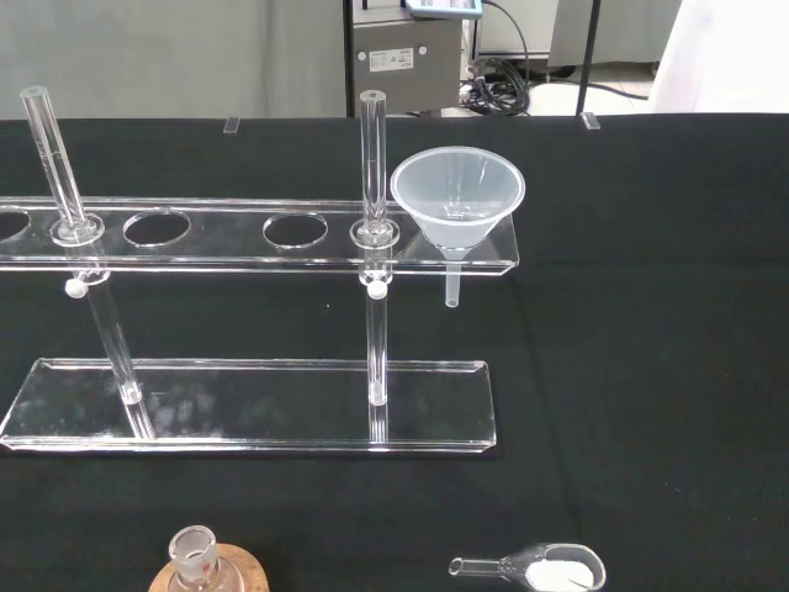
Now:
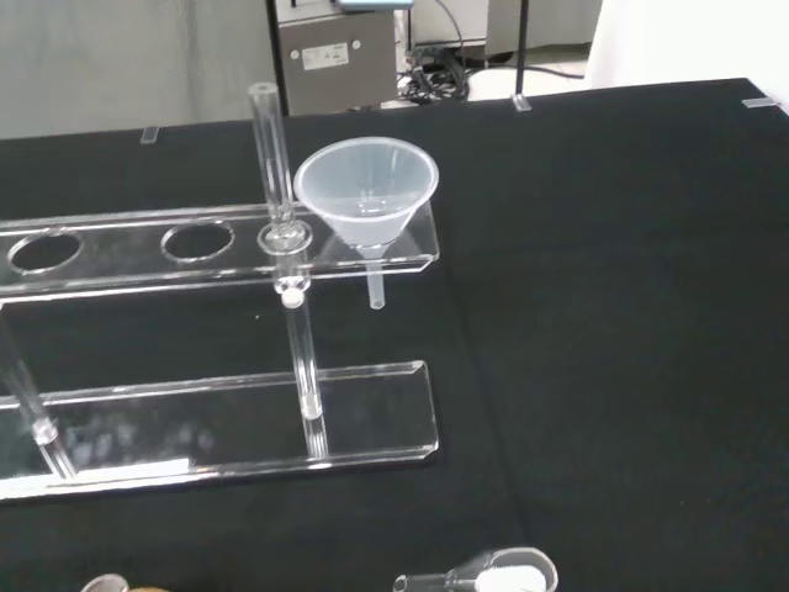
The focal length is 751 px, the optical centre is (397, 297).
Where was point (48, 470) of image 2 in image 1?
[130, 429]
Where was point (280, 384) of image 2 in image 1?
[348, 370]
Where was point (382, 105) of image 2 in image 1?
[443, 112]
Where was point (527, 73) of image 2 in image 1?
[589, 90]
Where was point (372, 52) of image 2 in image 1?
[438, 59]
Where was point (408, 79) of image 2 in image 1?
[469, 87]
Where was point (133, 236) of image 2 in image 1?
[237, 221]
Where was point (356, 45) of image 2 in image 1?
[423, 50]
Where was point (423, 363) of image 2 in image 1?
[484, 363]
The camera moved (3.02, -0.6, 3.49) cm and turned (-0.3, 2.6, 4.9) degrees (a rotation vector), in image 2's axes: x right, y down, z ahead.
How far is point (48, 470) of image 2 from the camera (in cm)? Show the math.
In image 1: (130, 429)
Lens distortion: small
With the camera's turn undone = (130, 429) rotated by (0.3, -2.6, -4.9) degrees = (104, 451)
Shift in x = 104 - 48 = 56 px
Pixels from centre = 104 - 397 = -293 px
Depth = (focal length * move right - pixels from centre * move ahead) / shift = (751 * 3.02 - (-293) * 3.49) / 56 = (2268.02 - (-1022.57)) / 56 = 3290.59 / 56 = 58.8 cm
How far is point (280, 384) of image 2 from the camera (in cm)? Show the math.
In image 1: (348, 370)
Lens distortion: small
With the camera's turn undone = (348, 370) rotated by (0.3, -2.6, -4.9) degrees = (320, 372)
Shift in x = 320 - 280 = 40 px
Pixels from centre = 320 - 397 = -77 px
Depth = (focal length * move right - pixels from centre * move ahead) / shift = (751 * 3.02 - (-77) * 3.49) / 40 = (2268.02 - (-268.73)) / 40 = 2536.75 / 40 = 63.4 cm
